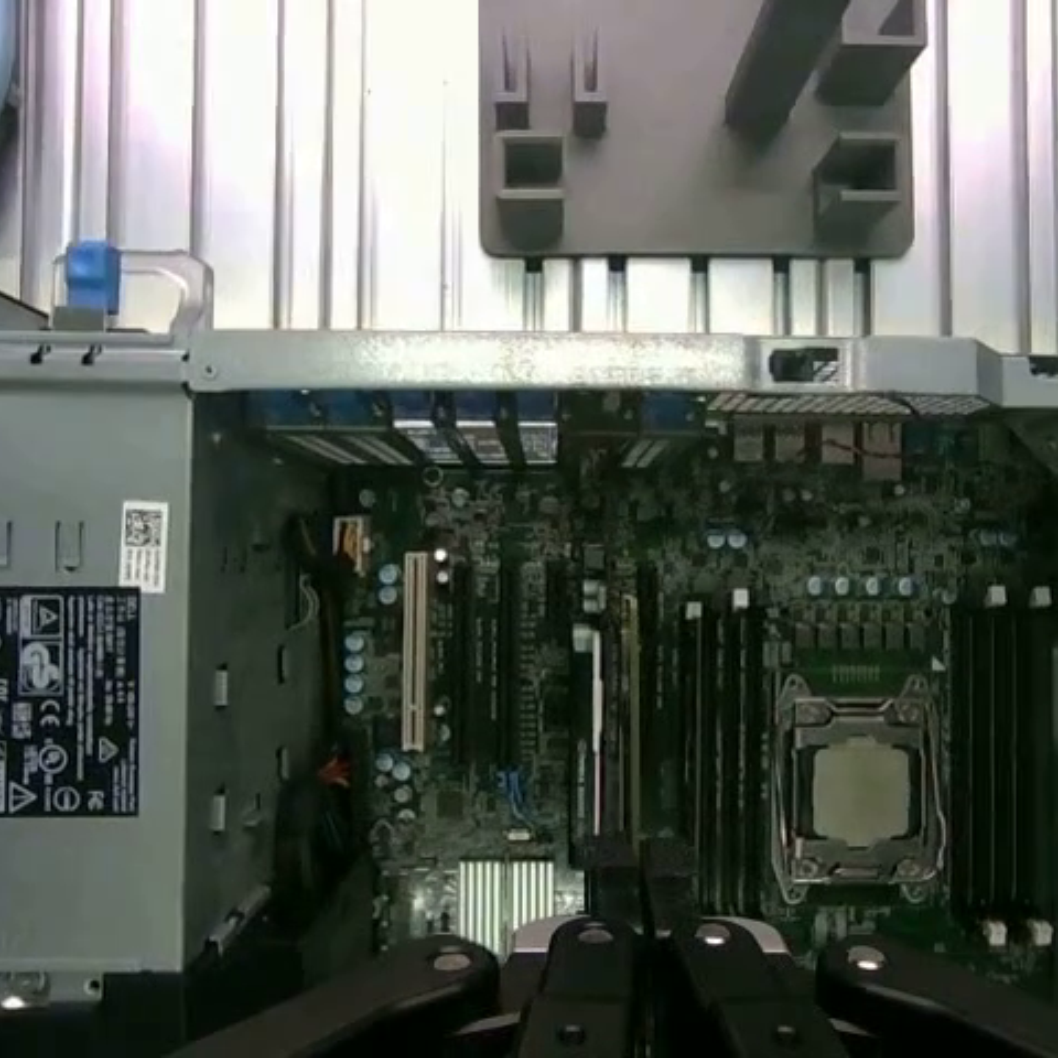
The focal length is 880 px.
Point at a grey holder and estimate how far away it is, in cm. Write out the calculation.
Pixel: (660, 126)
Opposite edges: (481, 128), (909, 128)
Size in the image = 909 - 481 = 428 px
True size: about 20.5 cm
Distance from the camera = focal length * true size / size in the image = 880 * 20.5 / 428 = 42.1 cm
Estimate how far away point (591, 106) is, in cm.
39.1
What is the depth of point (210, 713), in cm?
26.2
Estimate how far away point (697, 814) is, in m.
0.39
